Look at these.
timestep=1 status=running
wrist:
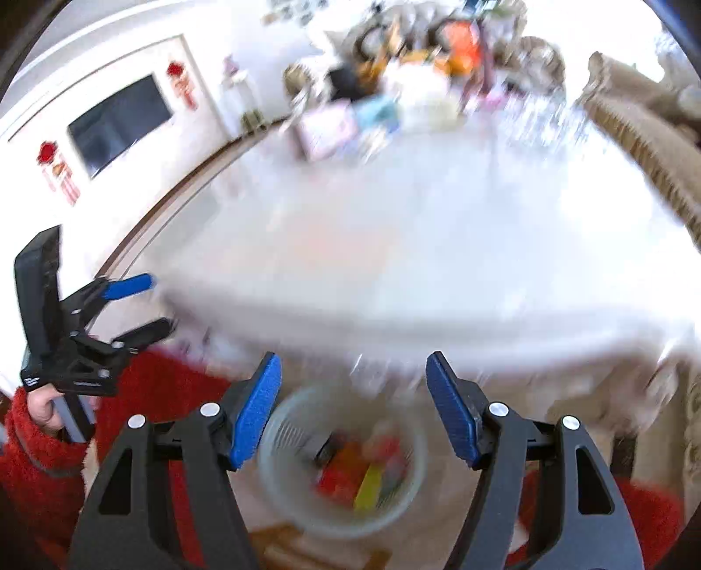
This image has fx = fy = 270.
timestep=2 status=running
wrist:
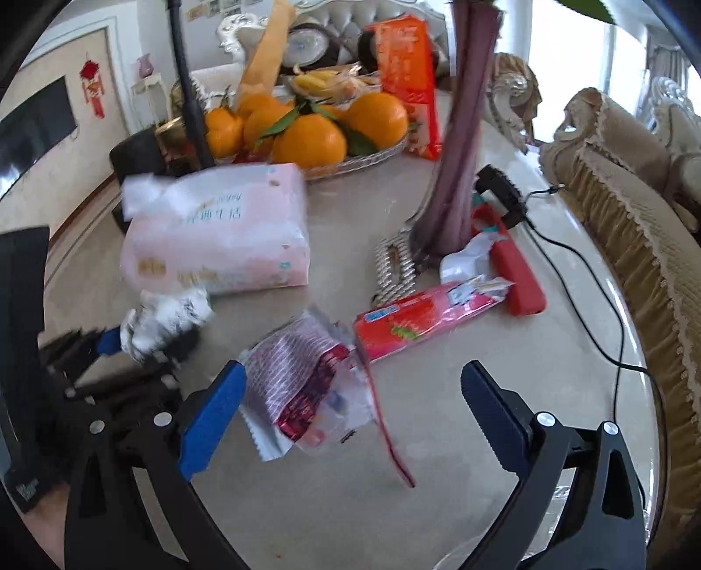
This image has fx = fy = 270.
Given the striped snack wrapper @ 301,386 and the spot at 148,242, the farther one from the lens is the spot at 148,242.
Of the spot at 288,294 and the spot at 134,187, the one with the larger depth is the spot at 288,294.
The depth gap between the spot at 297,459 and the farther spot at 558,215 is 14 centimetres.
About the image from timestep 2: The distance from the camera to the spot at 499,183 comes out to 22 centimetres.
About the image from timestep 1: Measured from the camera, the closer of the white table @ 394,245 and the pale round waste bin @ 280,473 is the white table.
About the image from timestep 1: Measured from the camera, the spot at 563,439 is 5 centimetres away.
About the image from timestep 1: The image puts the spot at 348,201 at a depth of 25 centimetres.
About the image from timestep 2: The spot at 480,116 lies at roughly 13 centimetres from the camera.
